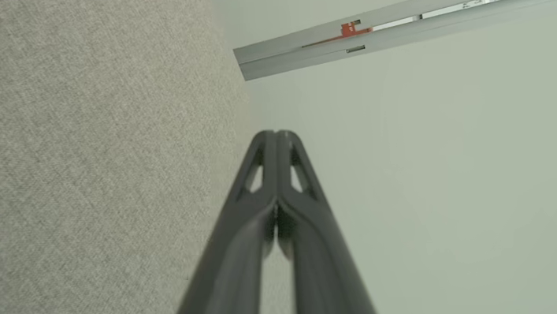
Is the spot at pixel (142, 233) less than 50 cm away from where the picture was taken?
yep
Which is the far one, the spot at pixel (135, 121) or the spot at pixel (477, 125)?
The spot at pixel (477, 125), it's more distant.
Now determine: the spot at pixel (11, 13) or the spot at pixel (346, 61), which is farther from the camera?
The spot at pixel (346, 61) is the farther one.
I need to know if the spot at pixel (243, 10) is closer than 170 cm to the camera.
yep
